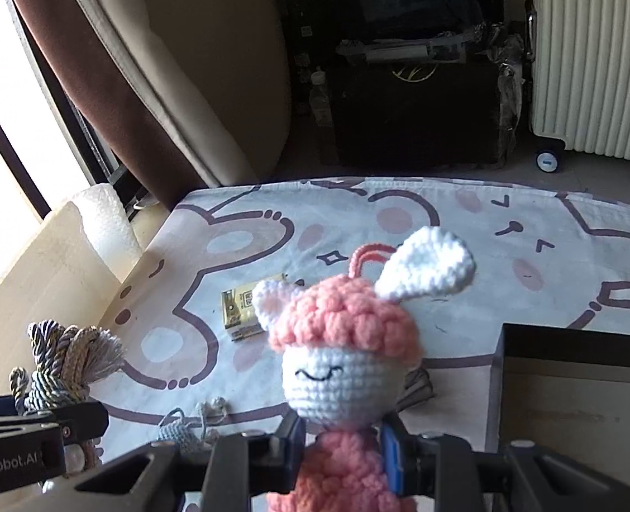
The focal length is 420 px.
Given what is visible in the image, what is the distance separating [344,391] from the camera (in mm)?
113

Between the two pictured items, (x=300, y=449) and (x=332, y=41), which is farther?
(x=332, y=41)

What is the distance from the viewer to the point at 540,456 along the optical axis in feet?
0.235

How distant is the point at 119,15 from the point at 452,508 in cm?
55.4

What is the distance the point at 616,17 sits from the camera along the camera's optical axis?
0.534 meters

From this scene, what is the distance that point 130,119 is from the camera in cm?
52.5

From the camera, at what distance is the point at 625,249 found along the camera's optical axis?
1.319 ft

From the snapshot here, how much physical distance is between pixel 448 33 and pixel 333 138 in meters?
0.342

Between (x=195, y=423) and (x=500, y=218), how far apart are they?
0.412 m

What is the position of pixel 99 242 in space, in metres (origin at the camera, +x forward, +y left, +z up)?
(0.536, 0.305, 0.027)

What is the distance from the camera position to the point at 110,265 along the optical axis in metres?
0.560

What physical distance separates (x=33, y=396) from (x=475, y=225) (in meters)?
0.467

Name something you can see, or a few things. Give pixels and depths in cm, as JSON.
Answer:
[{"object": "black open box", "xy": [600, 413], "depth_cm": 27.7}, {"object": "pink crochet bunny doll", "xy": [343, 368], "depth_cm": 11.5}, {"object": "small grey crochet toy", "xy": [181, 430], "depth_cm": 31.9}, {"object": "white suitcase", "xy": [611, 44], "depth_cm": 57.7}]

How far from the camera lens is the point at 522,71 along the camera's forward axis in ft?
2.475

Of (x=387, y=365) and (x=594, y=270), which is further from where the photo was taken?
(x=594, y=270)

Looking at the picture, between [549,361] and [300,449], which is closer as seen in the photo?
[300,449]

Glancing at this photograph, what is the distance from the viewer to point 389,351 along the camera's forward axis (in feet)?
0.390

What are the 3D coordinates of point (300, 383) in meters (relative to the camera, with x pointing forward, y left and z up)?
(0.118, 0.005, -0.037)
